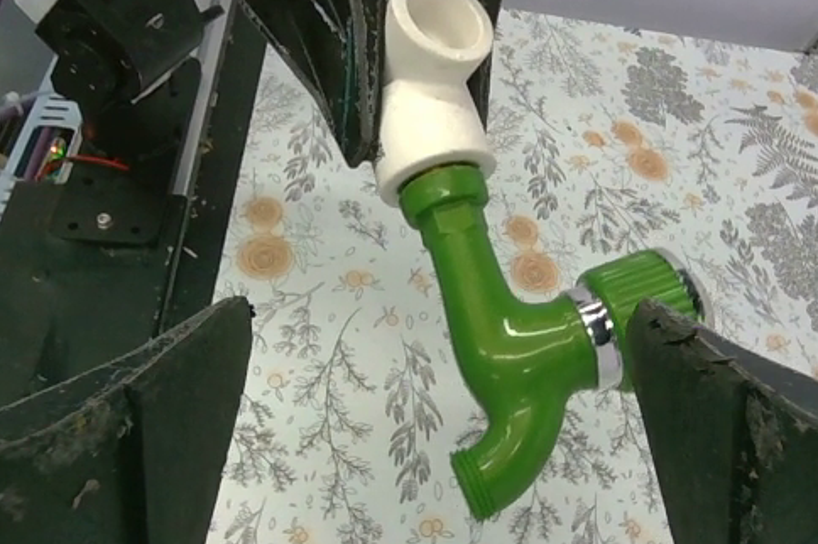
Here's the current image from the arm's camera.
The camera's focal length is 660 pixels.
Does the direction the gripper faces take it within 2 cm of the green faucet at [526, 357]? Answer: no
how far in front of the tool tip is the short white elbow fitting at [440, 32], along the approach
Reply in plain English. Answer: Projected onto the approach axis, the distance from the fingertips to the short white elbow fitting at [440, 32] comes to 9.9 cm.
